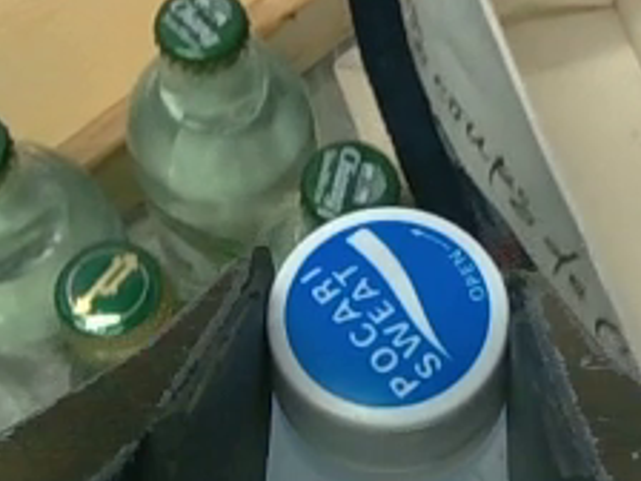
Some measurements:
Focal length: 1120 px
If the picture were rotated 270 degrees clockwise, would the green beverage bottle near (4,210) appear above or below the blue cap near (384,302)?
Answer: Below
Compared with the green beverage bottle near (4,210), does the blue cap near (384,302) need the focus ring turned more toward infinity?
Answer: No
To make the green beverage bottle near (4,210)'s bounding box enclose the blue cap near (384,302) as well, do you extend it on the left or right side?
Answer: Right
